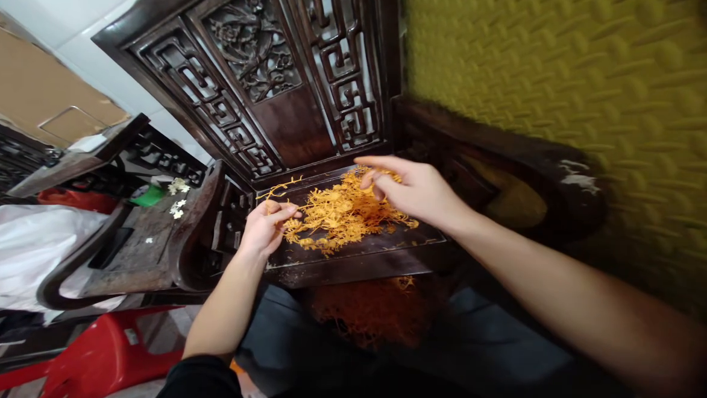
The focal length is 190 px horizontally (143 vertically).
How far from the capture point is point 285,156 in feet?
1.997

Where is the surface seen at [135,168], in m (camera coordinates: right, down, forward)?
(-0.770, -0.152, 0.485)

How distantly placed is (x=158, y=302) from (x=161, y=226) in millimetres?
436

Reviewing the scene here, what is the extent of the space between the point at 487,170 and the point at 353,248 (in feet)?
1.129

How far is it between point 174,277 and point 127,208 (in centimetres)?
55.1

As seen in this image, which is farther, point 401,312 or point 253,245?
point 401,312

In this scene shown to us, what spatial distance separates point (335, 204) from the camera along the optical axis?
0.339 metres

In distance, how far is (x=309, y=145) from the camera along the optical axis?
1.990 ft

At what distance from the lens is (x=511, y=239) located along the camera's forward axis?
0.245 m

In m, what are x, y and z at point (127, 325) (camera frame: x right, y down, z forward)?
(-0.768, 0.589, 0.425)

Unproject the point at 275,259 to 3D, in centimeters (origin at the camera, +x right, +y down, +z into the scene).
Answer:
(-22.6, 23.7, 50.8)

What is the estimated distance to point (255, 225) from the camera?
26.3 centimetres

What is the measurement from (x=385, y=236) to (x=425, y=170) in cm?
33.8

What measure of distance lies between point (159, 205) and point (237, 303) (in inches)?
22.37

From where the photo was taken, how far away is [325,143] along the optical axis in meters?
0.614

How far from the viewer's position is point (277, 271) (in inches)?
18.77

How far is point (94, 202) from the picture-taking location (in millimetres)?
469

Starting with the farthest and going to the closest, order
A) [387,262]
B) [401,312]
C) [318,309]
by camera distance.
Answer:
[318,309] → [401,312] → [387,262]

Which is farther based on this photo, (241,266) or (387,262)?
(387,262)

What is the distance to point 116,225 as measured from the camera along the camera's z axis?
0.425 metres

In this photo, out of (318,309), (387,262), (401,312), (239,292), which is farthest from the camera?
(318,309)

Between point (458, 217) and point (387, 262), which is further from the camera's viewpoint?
point (387, 262)

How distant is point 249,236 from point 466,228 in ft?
0.902
